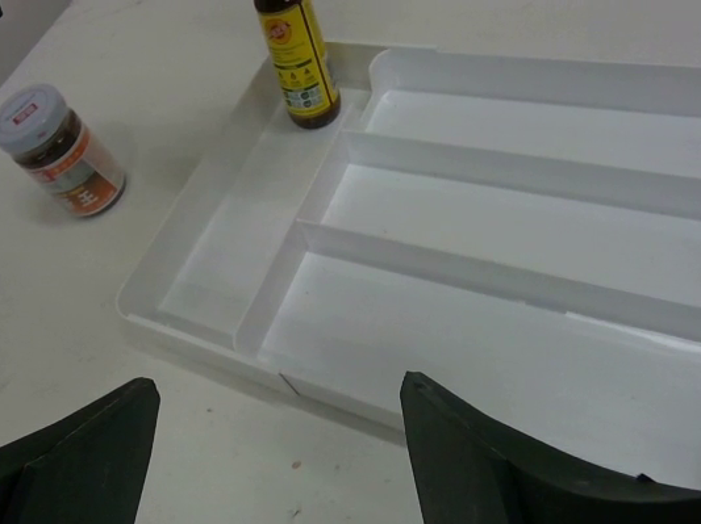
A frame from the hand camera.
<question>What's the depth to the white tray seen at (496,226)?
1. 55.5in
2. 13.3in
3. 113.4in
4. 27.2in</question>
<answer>2</answer>
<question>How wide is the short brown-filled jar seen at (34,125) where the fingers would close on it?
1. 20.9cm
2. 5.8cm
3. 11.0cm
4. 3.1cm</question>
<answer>2</answer>
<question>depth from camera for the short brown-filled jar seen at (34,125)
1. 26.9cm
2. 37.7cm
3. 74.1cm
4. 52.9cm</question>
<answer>2</answer>
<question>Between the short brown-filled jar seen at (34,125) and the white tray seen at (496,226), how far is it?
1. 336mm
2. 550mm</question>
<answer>1</answer>
